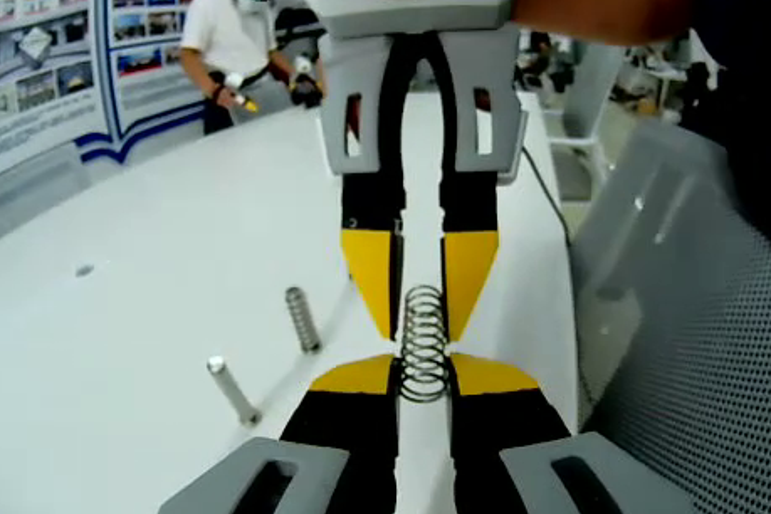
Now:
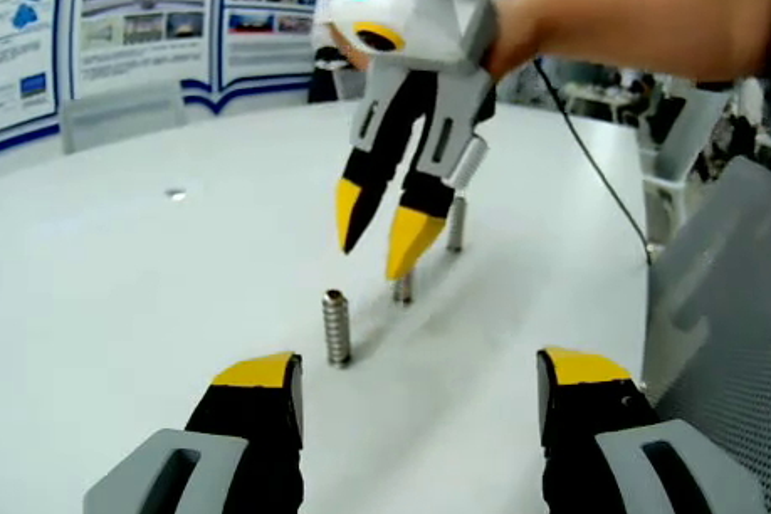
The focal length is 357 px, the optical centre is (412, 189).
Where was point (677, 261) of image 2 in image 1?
[598, 240]
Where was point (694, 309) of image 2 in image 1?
[626, 289]
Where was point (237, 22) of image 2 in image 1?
[125, 63]
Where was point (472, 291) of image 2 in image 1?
hidden
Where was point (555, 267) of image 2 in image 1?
hidden
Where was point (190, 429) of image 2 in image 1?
on the gripper
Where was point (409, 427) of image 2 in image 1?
hidden
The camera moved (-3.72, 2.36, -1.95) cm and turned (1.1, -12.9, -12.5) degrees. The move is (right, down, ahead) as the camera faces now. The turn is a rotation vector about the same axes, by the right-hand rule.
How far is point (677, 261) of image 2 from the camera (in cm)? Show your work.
Same point in image 1: (598, 240)
Lens distortion: too large to triangulate
Depth ≈ 28.3 cm
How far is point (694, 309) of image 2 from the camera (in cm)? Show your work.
Same point in image 1: (626, 289)
Lens distortion: too large to triangulate
Depth ≈ 21.1 cm
